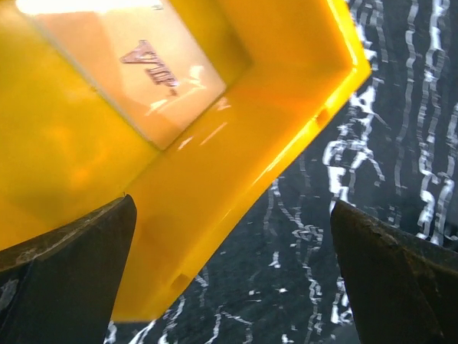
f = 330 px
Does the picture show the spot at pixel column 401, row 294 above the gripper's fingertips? no
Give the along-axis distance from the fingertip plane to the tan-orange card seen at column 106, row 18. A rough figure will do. 7 centimeters
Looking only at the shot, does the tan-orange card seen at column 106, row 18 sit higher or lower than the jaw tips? higher
